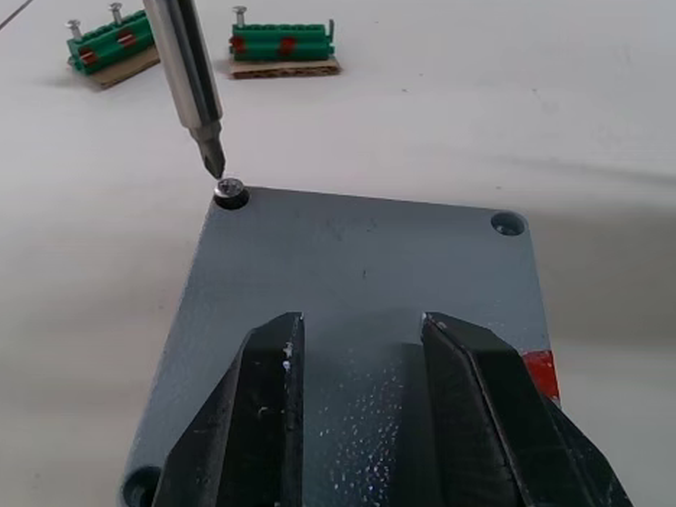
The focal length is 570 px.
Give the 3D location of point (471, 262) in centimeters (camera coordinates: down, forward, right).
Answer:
(0.2, 12.0, 2.8)

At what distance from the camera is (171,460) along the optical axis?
0.210 feet

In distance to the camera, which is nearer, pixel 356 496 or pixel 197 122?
pixel 356 496

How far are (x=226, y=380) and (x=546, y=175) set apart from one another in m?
0.191

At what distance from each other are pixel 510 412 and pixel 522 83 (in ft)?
0.794

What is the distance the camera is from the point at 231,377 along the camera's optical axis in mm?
75

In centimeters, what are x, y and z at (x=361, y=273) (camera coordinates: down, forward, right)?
(0.4, 11.6, 0.5)

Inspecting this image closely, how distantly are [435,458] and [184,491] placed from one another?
45mm

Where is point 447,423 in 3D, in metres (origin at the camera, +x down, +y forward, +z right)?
(0.026, 0.085, 0.016)

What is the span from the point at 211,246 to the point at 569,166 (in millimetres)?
173

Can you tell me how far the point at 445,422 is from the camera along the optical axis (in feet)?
0.282

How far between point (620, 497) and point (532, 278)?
0.062 meters

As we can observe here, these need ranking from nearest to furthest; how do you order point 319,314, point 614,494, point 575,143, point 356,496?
point 614,494
point 356,496
point 319,314
point 575,143

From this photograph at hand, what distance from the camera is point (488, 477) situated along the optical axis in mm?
66

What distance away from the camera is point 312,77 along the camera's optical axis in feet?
0.894

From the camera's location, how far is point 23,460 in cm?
14.3

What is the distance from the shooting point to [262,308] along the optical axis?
10.9 centimetres

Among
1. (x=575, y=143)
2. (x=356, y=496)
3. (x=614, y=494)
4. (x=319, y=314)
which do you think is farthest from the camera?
(x=575, y=143)

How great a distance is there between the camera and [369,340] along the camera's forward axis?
0.106 meters

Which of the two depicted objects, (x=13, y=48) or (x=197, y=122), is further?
(x=13, y=48)

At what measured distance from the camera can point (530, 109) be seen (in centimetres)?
26.4

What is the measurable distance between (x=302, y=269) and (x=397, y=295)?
0.065ft
